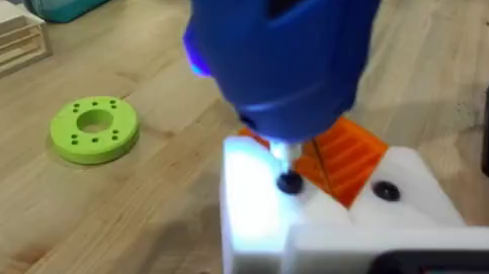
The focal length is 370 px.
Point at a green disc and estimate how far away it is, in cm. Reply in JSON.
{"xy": [94, 123], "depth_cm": 40.4}
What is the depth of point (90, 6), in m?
0.622
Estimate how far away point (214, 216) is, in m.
0.326
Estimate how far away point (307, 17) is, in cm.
9.5
